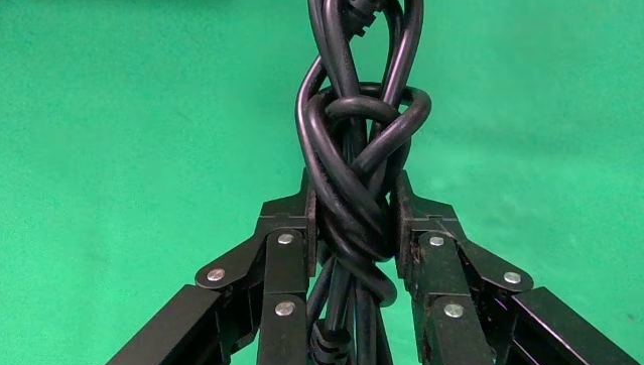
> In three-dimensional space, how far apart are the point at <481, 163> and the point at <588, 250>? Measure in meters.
approximately 0.082 m
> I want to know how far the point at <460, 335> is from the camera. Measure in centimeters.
approximately 8.9 cm
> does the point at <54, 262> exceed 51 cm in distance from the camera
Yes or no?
no
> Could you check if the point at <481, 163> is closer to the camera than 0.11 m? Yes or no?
no
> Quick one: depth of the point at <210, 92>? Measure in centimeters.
approximately 27.0 cm
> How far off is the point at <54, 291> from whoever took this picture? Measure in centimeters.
approximately 29.5 cm
